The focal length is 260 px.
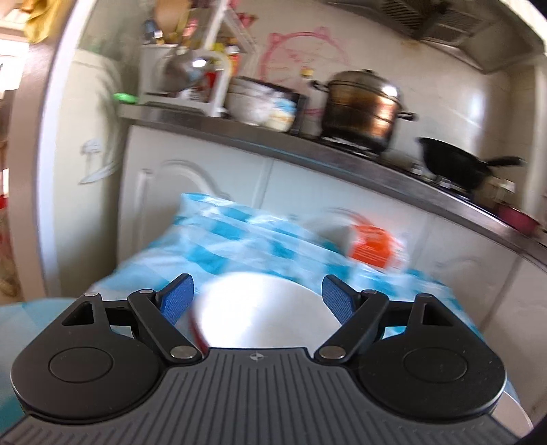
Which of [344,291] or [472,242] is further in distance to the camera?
[472,242]

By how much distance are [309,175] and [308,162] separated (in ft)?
0.103

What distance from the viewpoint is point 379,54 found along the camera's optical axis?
86.8 centimetres

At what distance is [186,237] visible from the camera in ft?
1.126

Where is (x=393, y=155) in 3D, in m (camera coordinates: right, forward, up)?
(0.504, 0.924, 0.267)

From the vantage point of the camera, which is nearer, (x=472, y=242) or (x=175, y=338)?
(x=175, y=338)

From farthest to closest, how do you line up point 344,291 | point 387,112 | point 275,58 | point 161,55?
point 275,58, point 387,112, point 161,55, point 344,291

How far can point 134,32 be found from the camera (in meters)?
0.450

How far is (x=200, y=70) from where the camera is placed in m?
0.464

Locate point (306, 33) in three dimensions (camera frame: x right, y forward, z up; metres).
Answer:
(0.178, 0.962, 0.885)

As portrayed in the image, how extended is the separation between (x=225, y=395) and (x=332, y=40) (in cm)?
127.2

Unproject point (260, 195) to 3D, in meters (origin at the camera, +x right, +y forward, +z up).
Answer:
(-0.019, 0.617, 0.063)

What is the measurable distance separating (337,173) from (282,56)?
0.819 meters

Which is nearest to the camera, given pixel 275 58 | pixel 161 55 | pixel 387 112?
pixel 161 55

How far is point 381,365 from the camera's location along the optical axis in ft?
0.174

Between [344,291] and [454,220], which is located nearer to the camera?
[344,291]

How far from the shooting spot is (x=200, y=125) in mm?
523

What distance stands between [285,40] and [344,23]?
0.988ft

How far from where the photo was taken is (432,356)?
0.169 ft

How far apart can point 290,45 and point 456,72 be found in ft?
2.588

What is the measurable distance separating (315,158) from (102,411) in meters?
0.549

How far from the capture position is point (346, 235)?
1.812ft

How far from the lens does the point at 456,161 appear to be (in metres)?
0.593
